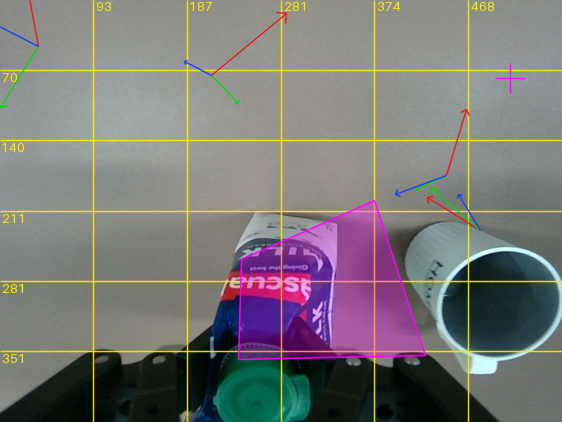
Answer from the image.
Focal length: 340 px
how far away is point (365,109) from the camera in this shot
About 30.5 cm.
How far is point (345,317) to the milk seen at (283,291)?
About 22.2 cm.
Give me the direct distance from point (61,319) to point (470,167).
About 44.7 cm.
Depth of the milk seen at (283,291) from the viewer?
About 14.2 cm.
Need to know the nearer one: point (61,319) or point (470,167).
Point (470,167).
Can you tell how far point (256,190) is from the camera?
About 32.6 cm.
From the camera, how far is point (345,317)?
About 34.3 cm.
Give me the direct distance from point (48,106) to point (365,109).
About 30.2 cm.
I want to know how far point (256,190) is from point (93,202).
About 16.8 cm.
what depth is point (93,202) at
About 34.2 cm.
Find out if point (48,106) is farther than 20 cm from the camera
Yep.
